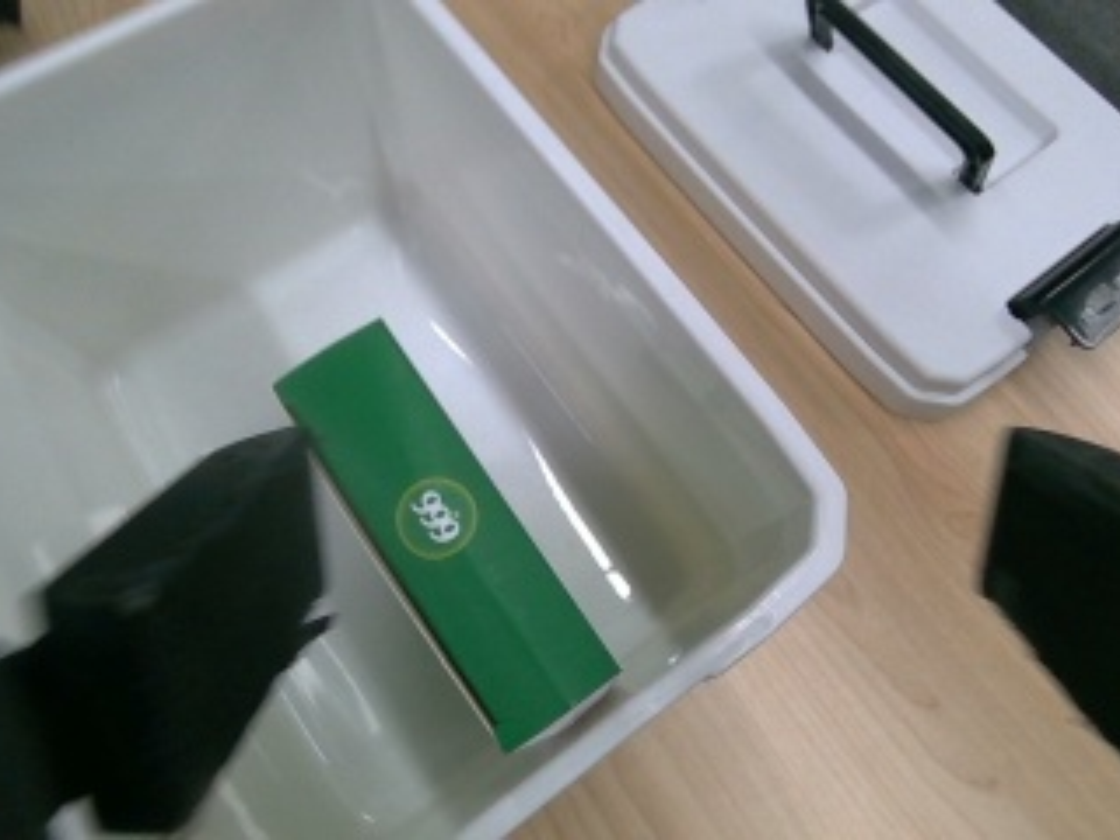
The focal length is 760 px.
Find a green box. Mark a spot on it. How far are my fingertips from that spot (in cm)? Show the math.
Where the fingertips would meet: pixel (650, 463), depth ≈ 11.2 cm
Green box: pixel (502, 621), depth ≈ 14.8 cm
Forward = object depth − fingertip depth = 14.8 − 11.2 = 3.6 cm
Right of the fingertips ≈ -2.6 cm
Down from the fingertips ≈ 3.3 cm
Straight-line distance = √(forward² + right² + down²) = √(3.6² + (-2.6)² + 3.3²) = 5.5 cm
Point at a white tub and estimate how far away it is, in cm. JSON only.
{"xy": [264, 173], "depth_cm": 28.2}
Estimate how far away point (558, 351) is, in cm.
28.2
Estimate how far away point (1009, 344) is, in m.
0.305
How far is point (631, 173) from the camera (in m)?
0.357
